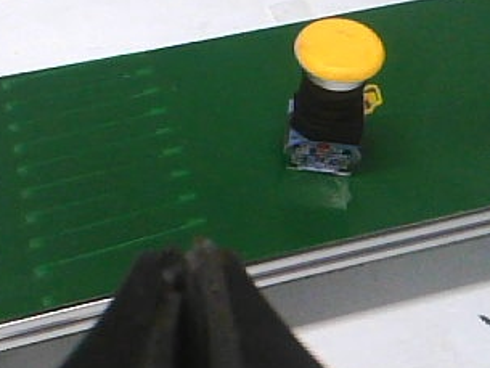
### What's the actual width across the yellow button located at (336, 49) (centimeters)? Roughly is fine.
Around 4 cm

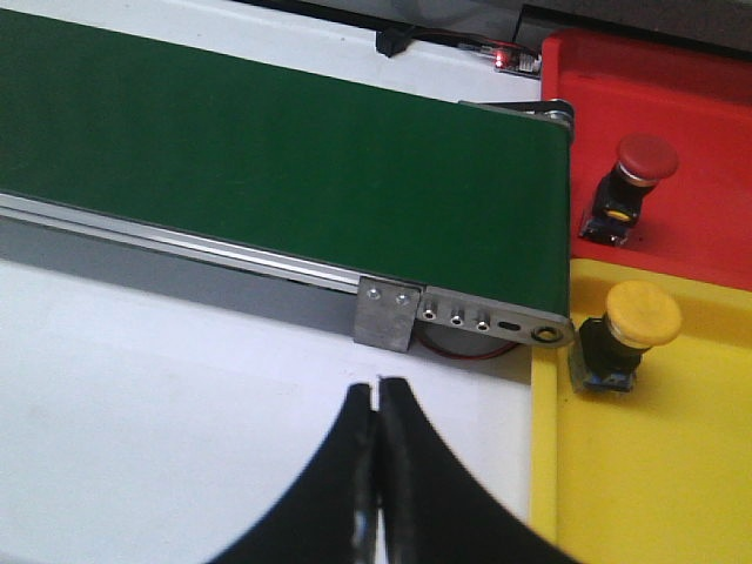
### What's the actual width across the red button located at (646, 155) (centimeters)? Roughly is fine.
Around 4 cm

